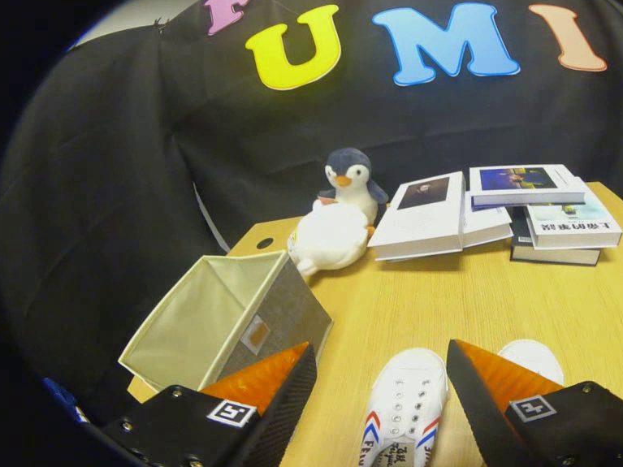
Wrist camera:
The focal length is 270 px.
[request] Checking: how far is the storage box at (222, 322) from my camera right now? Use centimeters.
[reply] 45.6 cm
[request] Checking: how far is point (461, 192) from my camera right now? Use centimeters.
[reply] 46.7 cm
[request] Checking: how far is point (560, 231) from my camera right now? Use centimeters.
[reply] 27.4 cm
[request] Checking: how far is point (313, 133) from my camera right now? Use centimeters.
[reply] 76.2 cm
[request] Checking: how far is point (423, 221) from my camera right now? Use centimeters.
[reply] 43.2 cm
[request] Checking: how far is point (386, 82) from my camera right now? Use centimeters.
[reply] 58.7 cm
